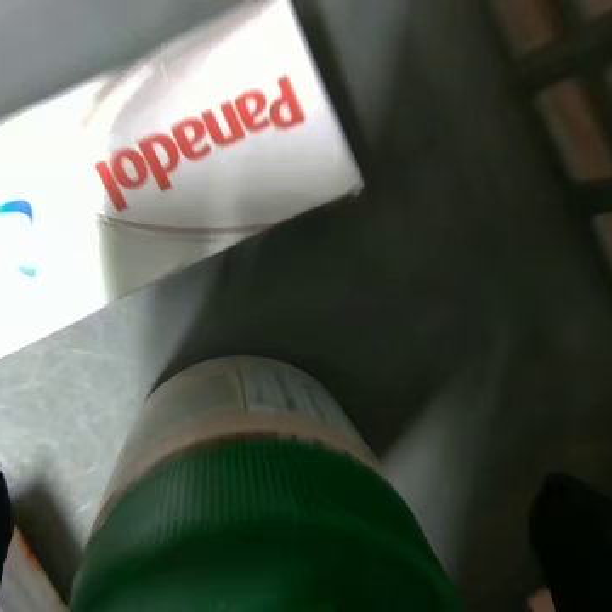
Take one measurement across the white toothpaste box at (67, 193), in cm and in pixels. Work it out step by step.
Actual size ≈ 4.4 cm
Endpoints: (29, 109), (115, 298)
Apparent size = √((115 - 29)² + (298 - 109)²) = 208 px
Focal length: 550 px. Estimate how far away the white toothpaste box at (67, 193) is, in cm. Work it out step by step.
Depth = focal length × actual size / apparent size = 550 × 4.4 / 208 = 11.6 cm
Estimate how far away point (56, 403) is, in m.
0.16
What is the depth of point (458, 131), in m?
0.15
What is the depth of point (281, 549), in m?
0.07
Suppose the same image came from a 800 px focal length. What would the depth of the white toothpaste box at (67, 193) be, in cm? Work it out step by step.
Depth = focal length × actual size / apparent size = 800 × 4.4 / 208 = 16.9 cm
